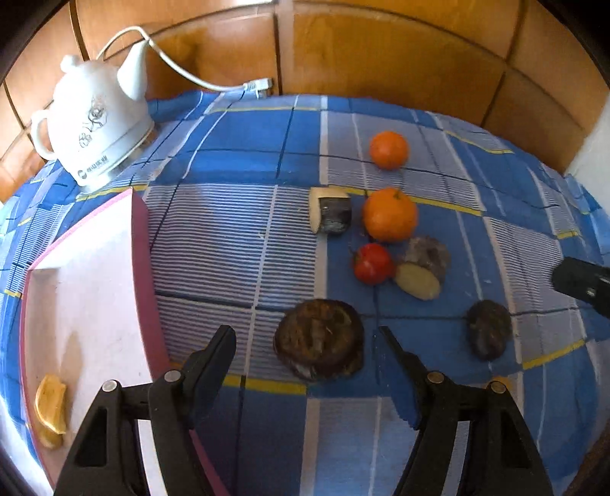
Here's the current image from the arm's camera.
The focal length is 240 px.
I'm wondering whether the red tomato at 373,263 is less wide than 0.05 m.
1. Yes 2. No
1
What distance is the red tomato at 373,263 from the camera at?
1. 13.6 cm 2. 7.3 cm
1
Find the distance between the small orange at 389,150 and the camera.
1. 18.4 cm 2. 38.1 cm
1
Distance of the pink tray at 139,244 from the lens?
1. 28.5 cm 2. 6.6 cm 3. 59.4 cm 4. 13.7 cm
4
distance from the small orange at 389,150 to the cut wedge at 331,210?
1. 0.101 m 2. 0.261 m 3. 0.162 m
1
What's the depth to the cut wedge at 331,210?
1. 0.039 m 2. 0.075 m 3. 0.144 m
3
